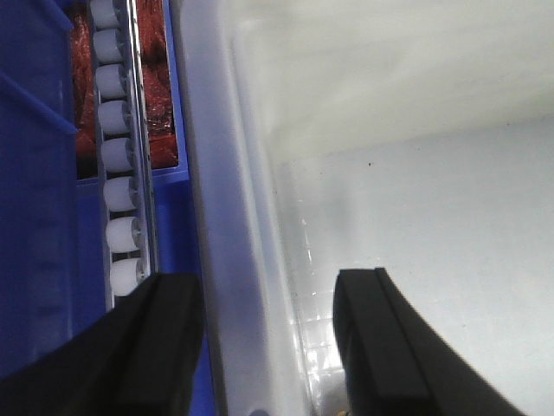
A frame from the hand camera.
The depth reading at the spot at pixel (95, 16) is 40.6 cm.
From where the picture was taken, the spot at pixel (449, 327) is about 33.1 cm away.
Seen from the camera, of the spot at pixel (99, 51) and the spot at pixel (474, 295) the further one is the spot at pixel (99, 51).
